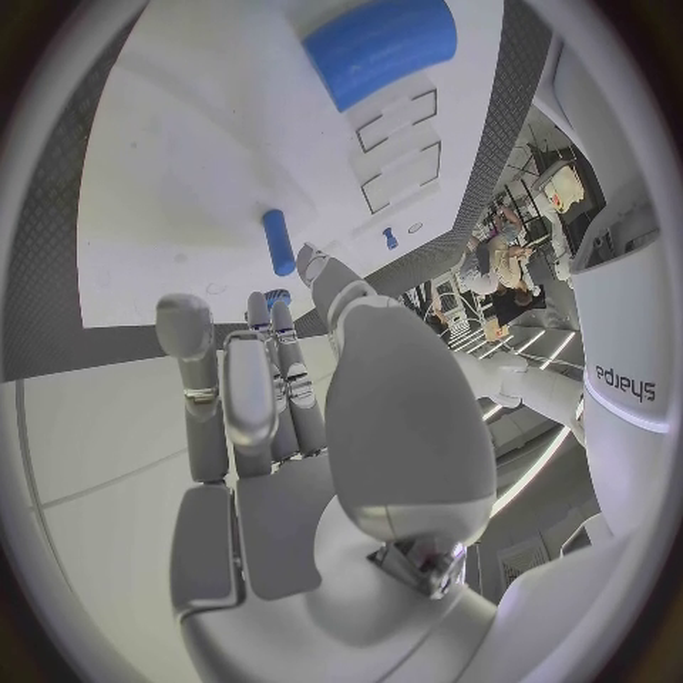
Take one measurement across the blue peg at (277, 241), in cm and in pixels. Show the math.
Physical span ≈ 4.5 cm
Edges: (270, 210), (286, 274)
Apparent span = √((286 - 270)² + (274 - 210)²) = 66 px
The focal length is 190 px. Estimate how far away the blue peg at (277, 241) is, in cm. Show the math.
Depth = focal length · physical span / apparent span = 190 · 4.5 / 66 = 13.0 cm
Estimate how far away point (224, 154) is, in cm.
7.6
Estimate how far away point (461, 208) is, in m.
0.240
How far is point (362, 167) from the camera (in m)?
0.121
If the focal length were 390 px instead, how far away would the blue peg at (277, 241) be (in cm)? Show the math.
Depth = focal length · physical span / apparent span = 390 · 4.5 / 66 = 26.6 cm
